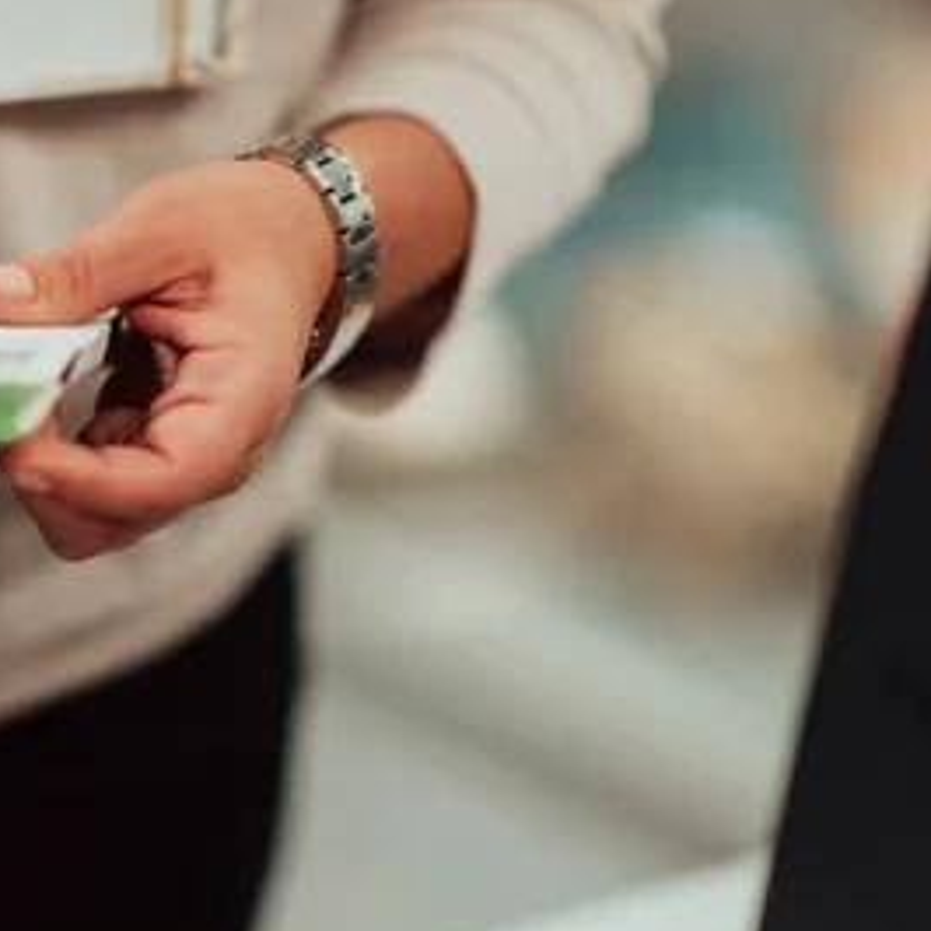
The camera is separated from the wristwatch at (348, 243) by 1.47 m.
